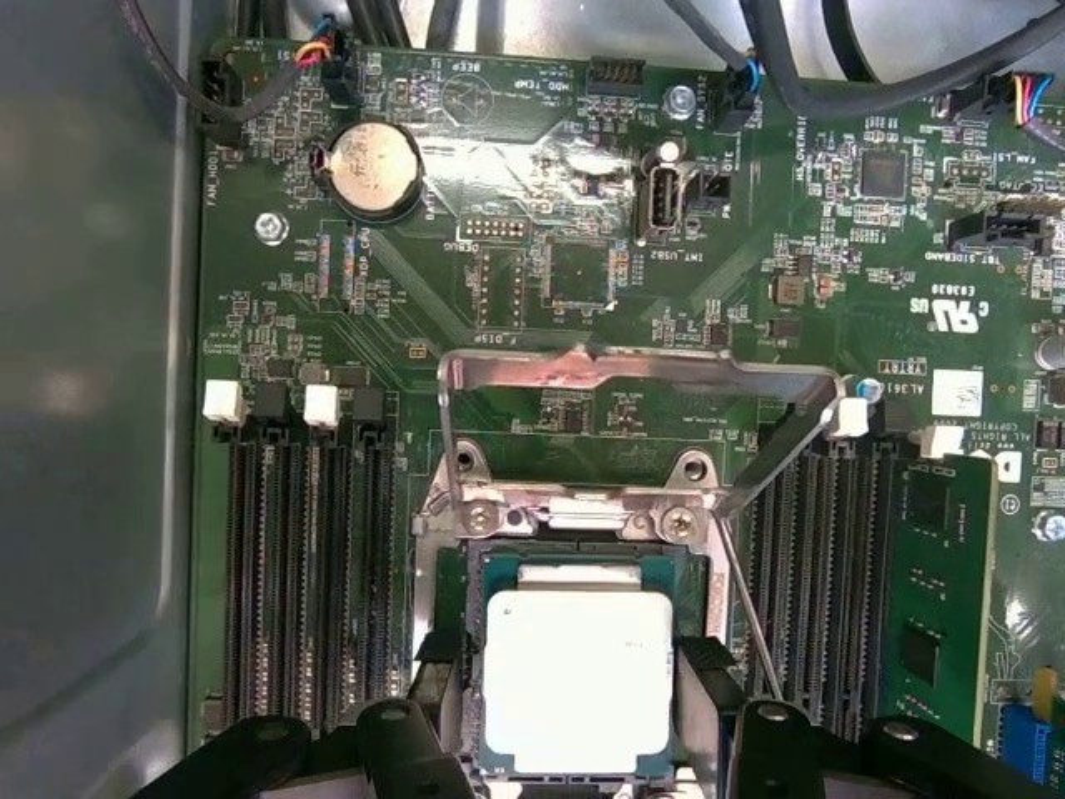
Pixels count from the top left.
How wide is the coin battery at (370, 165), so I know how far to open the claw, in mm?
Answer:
About 22 millimetres across.
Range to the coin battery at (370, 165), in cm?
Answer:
That's 14.9 centimetres.
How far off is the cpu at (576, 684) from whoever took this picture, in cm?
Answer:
Estimated at 14.7 centimetres.
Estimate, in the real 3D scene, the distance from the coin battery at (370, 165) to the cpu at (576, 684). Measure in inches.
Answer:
5.0 inches or so.
